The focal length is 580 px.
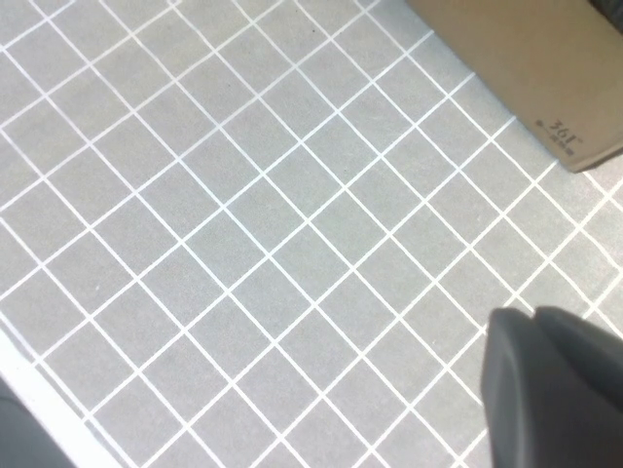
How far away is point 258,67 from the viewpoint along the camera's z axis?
1.484 ft

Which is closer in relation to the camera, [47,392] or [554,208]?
[47,392]

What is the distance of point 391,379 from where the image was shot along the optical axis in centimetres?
41.0

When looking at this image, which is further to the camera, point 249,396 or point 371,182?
point 371,182

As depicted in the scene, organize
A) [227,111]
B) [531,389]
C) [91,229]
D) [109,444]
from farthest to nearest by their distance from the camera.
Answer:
[227,111] → [91,229] → [109,444] → [531,389]

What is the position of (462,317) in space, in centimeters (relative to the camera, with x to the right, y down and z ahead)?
(11.6, 5.6, 42.8)

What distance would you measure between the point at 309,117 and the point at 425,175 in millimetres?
100

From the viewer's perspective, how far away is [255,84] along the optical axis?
449 millimetres

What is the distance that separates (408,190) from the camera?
446mm

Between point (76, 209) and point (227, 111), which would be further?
point (227, 111)

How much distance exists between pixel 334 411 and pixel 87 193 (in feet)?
0.75

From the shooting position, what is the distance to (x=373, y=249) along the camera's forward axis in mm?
431

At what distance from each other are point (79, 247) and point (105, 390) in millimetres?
98

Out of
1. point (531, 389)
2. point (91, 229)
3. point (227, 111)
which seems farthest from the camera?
point (227, 111)

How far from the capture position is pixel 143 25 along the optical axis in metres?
0.45

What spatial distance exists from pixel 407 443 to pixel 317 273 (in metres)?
0.13

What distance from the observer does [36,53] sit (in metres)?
0.43

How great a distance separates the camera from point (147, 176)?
0.42 metres

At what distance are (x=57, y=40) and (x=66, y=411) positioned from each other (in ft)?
0.87

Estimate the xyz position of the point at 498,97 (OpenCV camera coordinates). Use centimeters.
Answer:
(15.6, -11.5, 47.0)

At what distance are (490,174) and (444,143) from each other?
0.140 feet

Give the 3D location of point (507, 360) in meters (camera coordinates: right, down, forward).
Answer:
(0.036, 0.021, 0.103)

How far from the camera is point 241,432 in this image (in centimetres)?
38.7
